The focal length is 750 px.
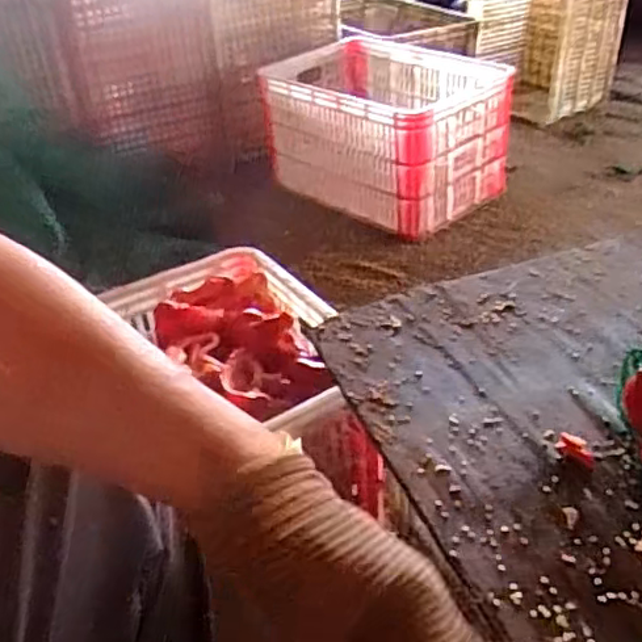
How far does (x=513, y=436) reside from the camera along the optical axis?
24.45 inches

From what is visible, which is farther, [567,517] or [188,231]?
[188,231]

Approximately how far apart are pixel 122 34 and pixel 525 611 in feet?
4.766

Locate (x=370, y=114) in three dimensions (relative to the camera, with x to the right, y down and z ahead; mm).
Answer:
(97, -399, 1449)

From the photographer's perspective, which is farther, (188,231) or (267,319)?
(188,231)

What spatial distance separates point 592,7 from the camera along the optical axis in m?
1.892

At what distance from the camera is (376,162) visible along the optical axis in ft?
4.979

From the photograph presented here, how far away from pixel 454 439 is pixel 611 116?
171.2 centimetres

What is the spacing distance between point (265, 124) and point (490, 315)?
1.070 meters

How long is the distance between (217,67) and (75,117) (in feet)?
1.146

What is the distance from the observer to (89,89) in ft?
5.249

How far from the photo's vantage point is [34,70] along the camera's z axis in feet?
5.021

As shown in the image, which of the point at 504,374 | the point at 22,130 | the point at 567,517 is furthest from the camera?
the point at 22,130

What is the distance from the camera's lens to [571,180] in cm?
178.7

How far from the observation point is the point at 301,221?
1758 millimetres

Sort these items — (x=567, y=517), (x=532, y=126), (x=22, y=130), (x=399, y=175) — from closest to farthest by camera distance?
(x=567, y=517) → (x=399, y=175) → (x=22, y=130) → (x=532, y=126)

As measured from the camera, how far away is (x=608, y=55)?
6.450ft

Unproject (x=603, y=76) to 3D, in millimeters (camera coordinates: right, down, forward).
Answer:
(760, -657, 2007)

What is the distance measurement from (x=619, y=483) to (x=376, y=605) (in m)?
0.365

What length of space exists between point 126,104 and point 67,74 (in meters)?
0.148

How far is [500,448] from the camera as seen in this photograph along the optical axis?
0.613m

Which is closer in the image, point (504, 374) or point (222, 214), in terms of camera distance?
point (504, 374)

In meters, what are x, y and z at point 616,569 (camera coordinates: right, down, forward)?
(0.205, 0.172, 0.514)
